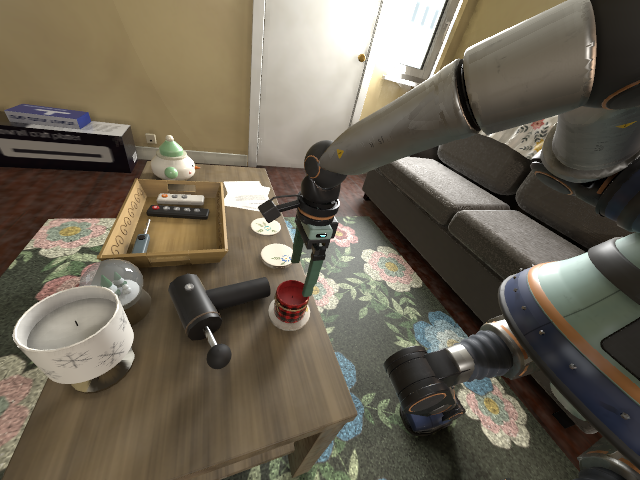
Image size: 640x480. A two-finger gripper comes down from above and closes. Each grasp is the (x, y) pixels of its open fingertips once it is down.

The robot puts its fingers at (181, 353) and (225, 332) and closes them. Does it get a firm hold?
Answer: No

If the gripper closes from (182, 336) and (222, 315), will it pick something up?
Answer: Yes

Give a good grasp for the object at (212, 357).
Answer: [[176, 328], [223, 312]]

